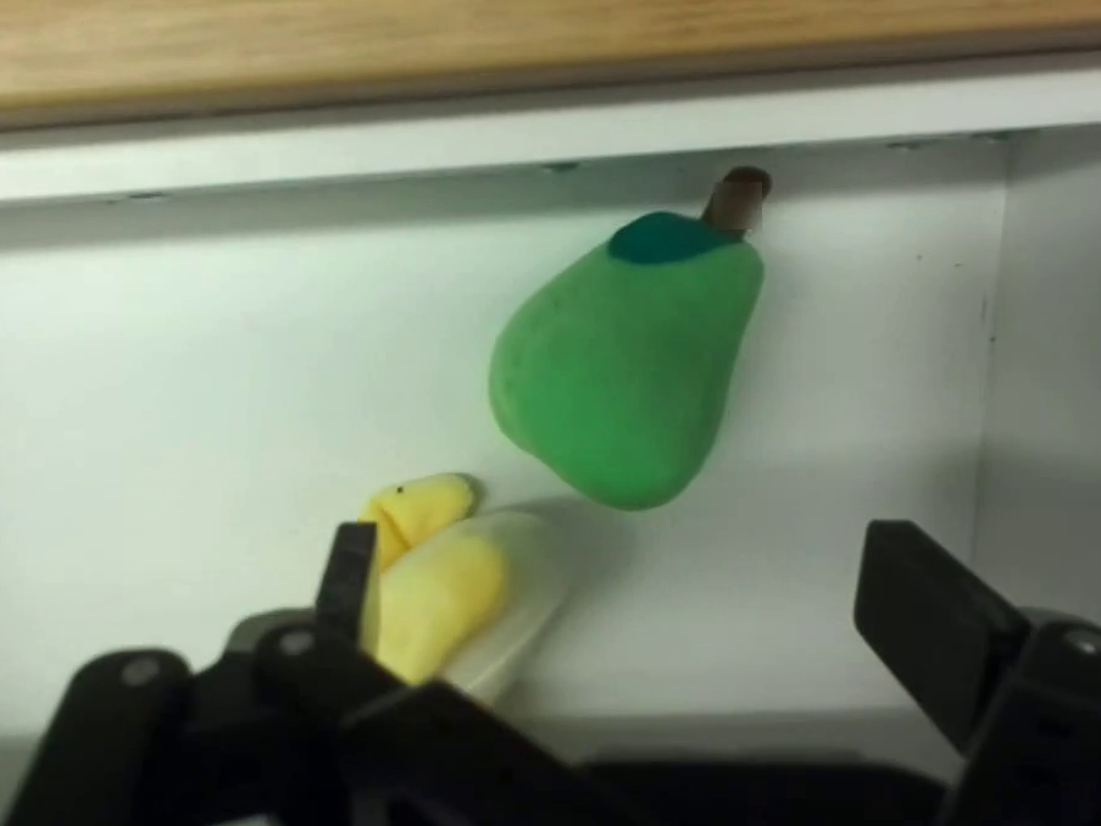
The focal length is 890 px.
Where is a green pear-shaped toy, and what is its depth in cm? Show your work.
Pixel: (628, 367)
Opposite edges: (535, 293), (740, 354)
Apparent size = sqrt((740 - 535)**2 + (354 - 293)**2) = 214 px
True size ~ 5.6 cm
Depth = focal length * true size / apparent size = 890 * 5.6 / 214 = 23.3 cm
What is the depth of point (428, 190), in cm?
26.1
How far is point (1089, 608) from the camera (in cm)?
23.2
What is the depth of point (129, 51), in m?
0.138
